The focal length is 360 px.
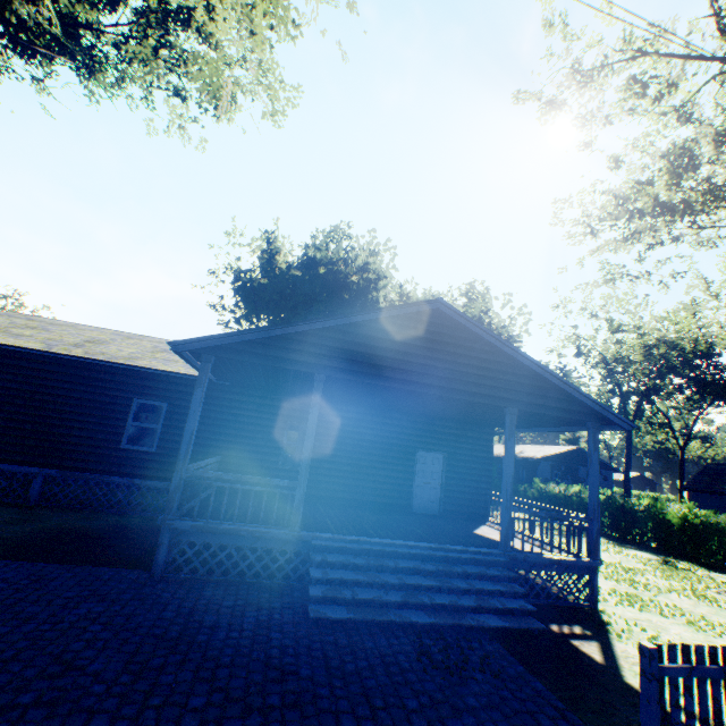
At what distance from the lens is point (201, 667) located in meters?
4.59

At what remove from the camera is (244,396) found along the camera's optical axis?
12.7 meters

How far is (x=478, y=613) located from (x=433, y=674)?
2848mm

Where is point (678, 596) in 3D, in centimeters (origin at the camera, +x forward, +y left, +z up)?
(1070, -931, -687)

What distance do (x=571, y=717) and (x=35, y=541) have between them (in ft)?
34.3

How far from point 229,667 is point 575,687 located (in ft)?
16.2

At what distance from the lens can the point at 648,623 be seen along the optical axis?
27.1ft

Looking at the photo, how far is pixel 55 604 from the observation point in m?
5.59

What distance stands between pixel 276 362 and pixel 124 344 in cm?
920

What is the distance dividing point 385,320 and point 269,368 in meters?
3.04

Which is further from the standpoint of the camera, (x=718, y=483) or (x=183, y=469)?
(x=718, y=483)

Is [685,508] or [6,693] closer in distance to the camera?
[6,693]

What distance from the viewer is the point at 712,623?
8750 millimetres

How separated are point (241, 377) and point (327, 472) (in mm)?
4746

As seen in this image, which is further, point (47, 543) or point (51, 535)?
point (51, 535)

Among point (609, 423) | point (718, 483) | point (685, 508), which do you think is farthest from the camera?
point (718, 483)

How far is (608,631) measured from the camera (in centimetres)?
742

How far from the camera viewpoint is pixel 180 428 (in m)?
12.1

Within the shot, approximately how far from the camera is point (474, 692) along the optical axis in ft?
15.9

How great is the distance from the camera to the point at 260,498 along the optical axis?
457 inches

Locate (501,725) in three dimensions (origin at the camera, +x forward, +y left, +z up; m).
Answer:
(4.30, -1.65, -4.30)

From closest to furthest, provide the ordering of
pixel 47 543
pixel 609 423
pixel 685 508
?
pixel 47 543
pixel 609 423
pixel 685 508

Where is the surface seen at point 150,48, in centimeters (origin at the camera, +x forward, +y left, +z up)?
(1083, 634, 939)
